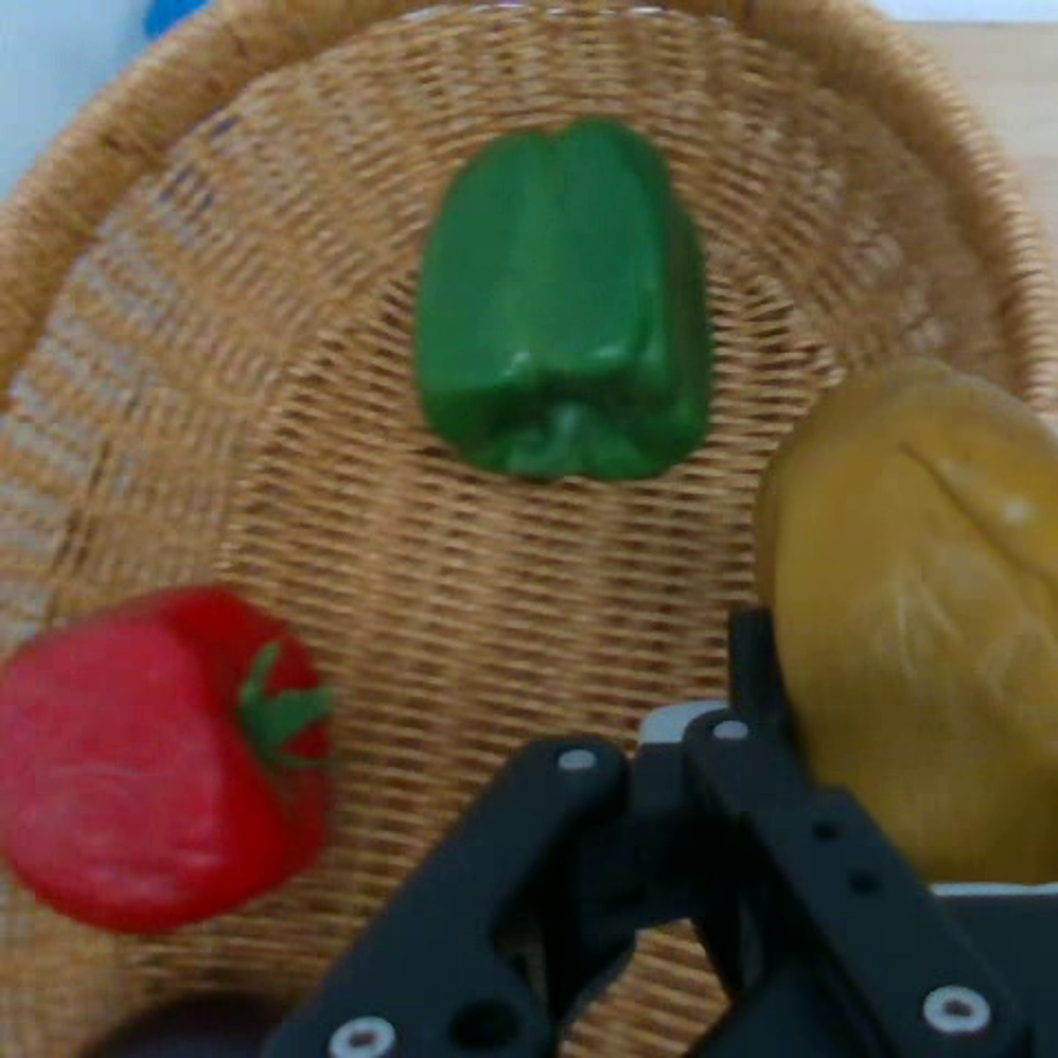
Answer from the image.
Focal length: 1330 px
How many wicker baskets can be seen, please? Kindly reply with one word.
One
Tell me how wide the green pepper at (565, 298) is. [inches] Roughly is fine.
3
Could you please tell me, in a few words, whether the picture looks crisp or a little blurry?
A little blurry
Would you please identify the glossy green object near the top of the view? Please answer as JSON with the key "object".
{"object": "bell pepper"}
